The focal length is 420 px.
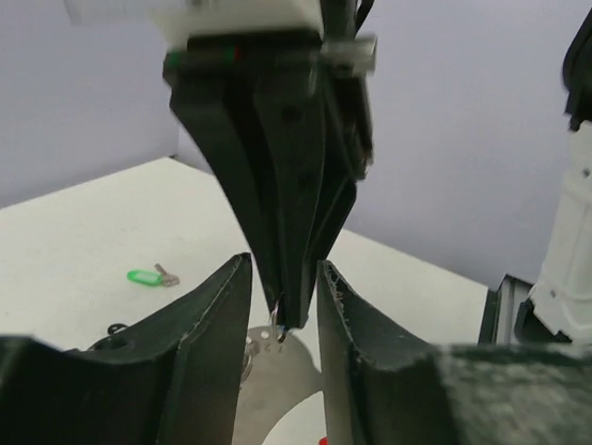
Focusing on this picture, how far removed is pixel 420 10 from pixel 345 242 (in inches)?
15.46

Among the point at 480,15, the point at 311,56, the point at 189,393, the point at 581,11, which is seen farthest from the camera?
the point at 480,15

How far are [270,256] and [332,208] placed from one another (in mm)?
42

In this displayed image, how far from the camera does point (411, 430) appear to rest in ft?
0.11

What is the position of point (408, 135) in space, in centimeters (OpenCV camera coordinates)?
(19.5, -15.0, 72.4)

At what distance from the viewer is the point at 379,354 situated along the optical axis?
0.228 feet

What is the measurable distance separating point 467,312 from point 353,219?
0.29m

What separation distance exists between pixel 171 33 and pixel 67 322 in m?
0.43

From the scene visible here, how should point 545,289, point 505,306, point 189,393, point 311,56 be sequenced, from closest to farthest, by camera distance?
point 189,393 < point 311,56 < point 545,289 < point 505,306

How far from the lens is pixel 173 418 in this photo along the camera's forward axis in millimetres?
62

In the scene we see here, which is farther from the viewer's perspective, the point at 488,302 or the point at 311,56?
the point at 488,302

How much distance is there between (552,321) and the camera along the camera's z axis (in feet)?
1.28

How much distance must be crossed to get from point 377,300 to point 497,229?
0.26 metres

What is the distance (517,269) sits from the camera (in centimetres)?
72.0

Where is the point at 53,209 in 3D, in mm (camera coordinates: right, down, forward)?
(-387, -21, 666)

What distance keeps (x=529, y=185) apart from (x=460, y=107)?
167 mm

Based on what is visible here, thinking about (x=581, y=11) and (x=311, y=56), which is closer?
(x=311, y=56)

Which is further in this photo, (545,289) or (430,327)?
(430,327)

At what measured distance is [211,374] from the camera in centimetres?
8.4

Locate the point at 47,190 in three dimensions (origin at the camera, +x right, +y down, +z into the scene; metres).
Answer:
(-0.430, -0.054, 0.720)

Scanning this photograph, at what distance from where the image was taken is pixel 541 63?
1.968ft

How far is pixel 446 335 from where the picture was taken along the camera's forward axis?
22.56 inches

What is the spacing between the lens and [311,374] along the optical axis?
0.21 meters
